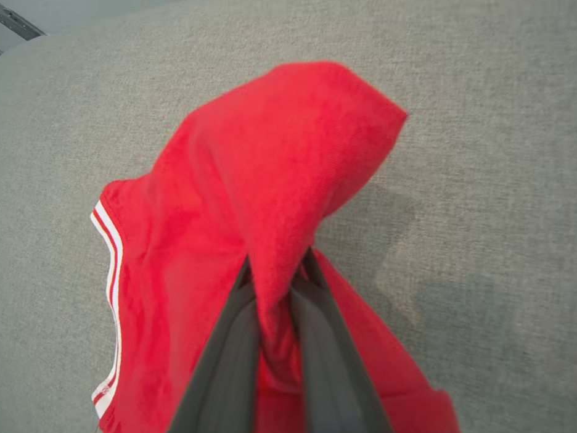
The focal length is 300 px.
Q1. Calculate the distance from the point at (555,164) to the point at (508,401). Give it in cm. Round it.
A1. My estimate is 11 centimeters.

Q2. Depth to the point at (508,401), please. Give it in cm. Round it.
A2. I'd estimate 14 centimeters.

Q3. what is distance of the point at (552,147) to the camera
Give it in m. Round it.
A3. About 0.15 meters.

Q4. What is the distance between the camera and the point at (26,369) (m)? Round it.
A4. It's roughly 0.26 meters from the lens.

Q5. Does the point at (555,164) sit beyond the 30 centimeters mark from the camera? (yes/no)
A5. no

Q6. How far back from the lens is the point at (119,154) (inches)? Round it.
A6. Somewhere near 10 inches.

